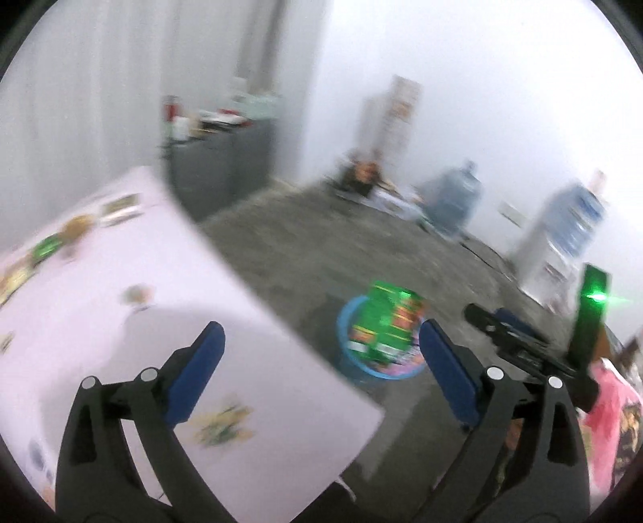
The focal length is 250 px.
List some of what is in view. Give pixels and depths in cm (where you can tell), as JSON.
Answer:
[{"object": "pale pink table", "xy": [100, 322]}, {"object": "white dispenser", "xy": [546, 269]}, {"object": "large green snack bag", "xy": [381, 322], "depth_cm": 58.8}, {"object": "grey cabinet", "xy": [225, 169], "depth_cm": 106.5}, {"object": "blue round basket", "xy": [349, 318], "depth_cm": 63.0}]

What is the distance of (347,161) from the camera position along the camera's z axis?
155.6 centimetres

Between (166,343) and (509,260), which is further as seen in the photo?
(509,260)

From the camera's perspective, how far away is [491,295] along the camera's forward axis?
3.498 ft

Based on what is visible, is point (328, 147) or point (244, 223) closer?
point (244, 223)

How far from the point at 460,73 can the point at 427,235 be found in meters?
1.030

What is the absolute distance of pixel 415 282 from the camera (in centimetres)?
105.0

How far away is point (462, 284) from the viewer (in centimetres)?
109.2

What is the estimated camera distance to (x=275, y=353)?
240 millimetres

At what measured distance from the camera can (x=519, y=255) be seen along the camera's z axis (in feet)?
4.269

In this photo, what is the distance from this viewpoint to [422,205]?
1.427 m

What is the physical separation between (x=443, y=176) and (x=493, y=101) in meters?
0.608

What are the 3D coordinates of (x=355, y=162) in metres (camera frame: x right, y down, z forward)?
(0.204, -0.579, 1.453)

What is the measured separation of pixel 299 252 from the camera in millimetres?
1067

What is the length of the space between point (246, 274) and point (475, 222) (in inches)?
55.72

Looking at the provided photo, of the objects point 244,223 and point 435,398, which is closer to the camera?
point 435,398

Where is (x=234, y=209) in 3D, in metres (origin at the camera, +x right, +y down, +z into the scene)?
(-0.457, -0.243, 1.215)

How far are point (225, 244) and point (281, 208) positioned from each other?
0.392 meters
